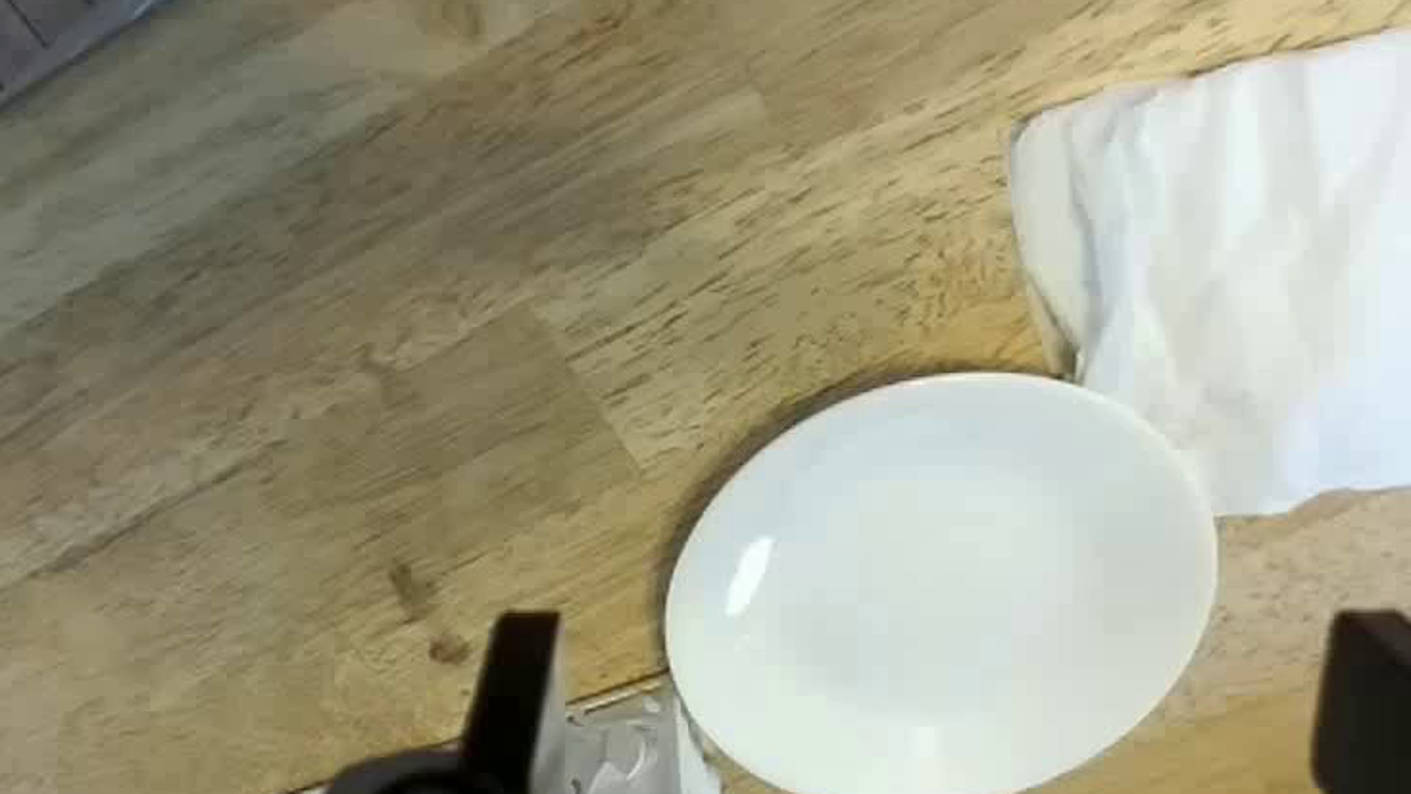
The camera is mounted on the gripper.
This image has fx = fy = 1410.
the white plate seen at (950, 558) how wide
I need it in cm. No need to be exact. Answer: It measures about 17 cm.
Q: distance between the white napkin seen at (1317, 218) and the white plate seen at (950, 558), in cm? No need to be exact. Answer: Just about 14 cm.
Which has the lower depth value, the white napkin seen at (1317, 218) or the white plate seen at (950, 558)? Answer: The white napkin is closer to the camera.
